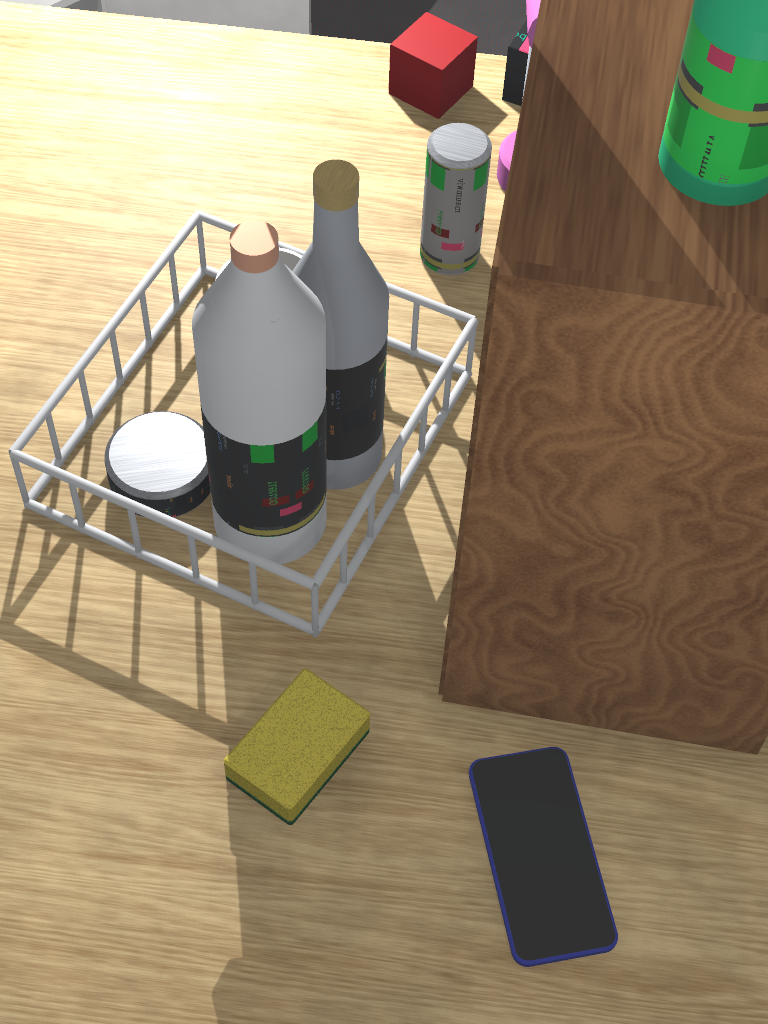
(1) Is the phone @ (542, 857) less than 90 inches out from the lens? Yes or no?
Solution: Yes
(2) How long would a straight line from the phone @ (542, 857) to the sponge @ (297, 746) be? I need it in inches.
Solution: 7.2
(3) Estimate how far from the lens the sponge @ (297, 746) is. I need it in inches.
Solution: 42.1
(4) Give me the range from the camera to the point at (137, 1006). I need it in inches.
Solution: 39.3
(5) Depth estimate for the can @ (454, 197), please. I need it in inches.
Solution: 50.3
